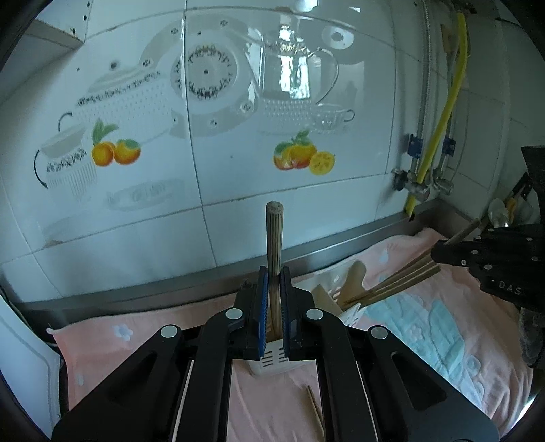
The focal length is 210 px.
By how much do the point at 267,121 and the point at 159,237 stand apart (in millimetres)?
206

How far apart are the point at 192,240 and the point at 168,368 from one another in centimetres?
24.2

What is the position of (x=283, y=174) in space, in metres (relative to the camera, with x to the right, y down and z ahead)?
(0.012, -0.061, 0.280)

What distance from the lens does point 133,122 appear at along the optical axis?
0.560ft

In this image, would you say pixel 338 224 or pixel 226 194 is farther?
pixel 338 224

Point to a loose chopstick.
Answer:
(316, 411)

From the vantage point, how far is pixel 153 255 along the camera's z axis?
0.262 metres

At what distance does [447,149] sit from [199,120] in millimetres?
506

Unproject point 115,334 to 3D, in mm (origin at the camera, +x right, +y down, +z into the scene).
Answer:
(-283, 204, 250)

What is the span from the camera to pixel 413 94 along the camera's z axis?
285 millimetres

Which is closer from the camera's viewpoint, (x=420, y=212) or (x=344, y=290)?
(x=344, y=290)

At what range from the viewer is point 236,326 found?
0.245ft

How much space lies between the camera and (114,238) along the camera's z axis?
0.224m

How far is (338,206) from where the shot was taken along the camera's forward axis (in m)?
0.351

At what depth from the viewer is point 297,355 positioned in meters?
0.066

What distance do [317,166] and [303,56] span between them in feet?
0.518

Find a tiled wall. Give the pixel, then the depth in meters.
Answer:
(238, 170), 0.253 meters

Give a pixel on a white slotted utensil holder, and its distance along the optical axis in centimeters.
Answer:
[273,360], 22.7 centimeters

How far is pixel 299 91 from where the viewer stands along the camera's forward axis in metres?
0.225

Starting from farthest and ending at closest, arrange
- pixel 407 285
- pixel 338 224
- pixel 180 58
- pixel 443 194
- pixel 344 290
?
pixel 443 194
pixel 338 224
pixel 344 290
pixel 407 285
pixel 180 58
